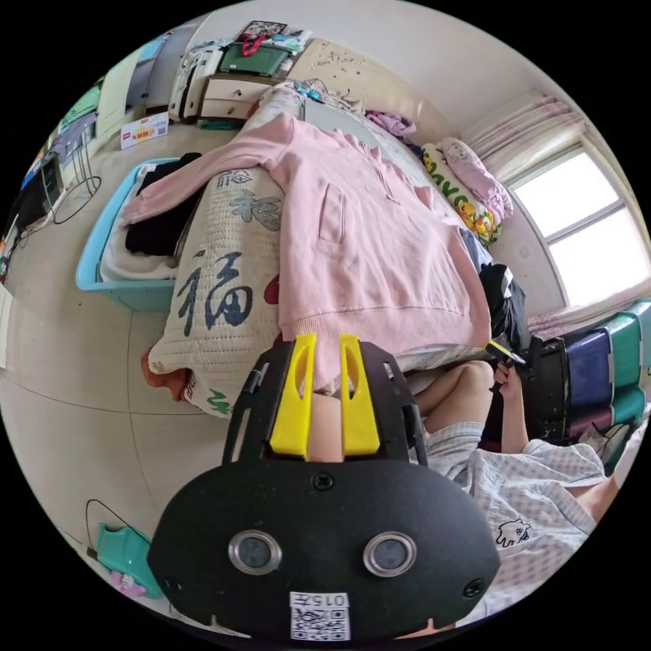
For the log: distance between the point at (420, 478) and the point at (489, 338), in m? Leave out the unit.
0.521
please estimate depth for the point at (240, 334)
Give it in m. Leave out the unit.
0.173
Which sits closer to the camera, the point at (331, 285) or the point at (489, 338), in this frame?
point at (331, 285)
